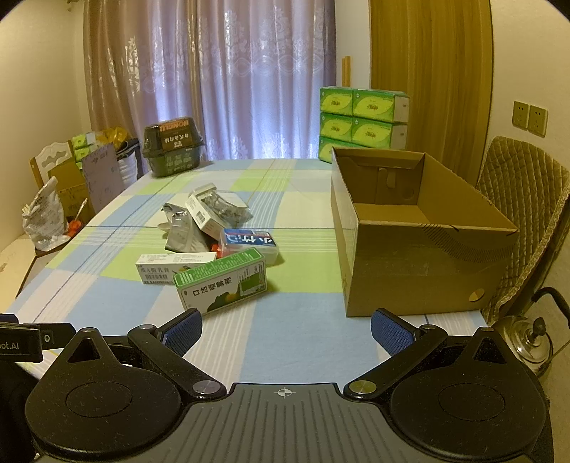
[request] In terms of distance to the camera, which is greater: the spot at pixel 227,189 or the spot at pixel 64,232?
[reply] the spot at pixel 64,232
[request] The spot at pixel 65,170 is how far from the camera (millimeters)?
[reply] 980 millimeters
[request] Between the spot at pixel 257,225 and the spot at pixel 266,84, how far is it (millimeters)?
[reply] 1347 millimeters
